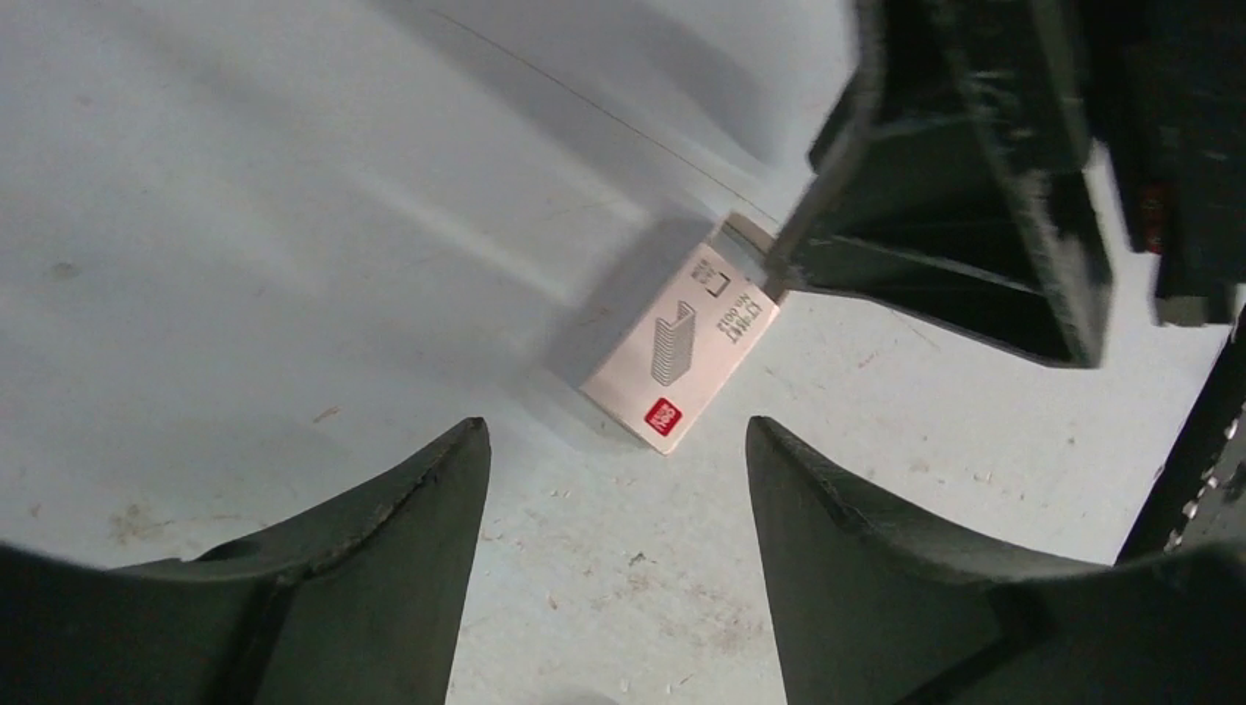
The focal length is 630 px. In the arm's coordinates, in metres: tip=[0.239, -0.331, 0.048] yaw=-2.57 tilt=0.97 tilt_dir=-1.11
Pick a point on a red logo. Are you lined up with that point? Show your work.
Red logo: at (663, 414)
Spot straight below the gripper: (597, 424)
Offset right in the picture ~ 0.017 m
Offset up in the picture ~ 0.002 m
Picture right, in the arm's axes = (cos(yaw), sin(yaw)) = (cos(-2.57), sin(-2.57)) = (-0.841, -0.541)
Picture up, in the arm's axes = (-sin(yaw), cos(yaw)) = (0.541, -0.841)
Move = offset right * picture right + offset up * picture up = 0.017 * (-0.841, -0.541) + 0.002 * (0.541, -0.841) = (-0.013, -0.011) m
New position = tip + move = (0.239, -0.331) + (-0.013, -0.011) = (0.226, -0.342) m
Distance to move = sqrt((-0.013)**2 + (-0.011)**2) = 0.017 m
Lined up (within 0.02 m)? 0.017 < 0.02, so yes
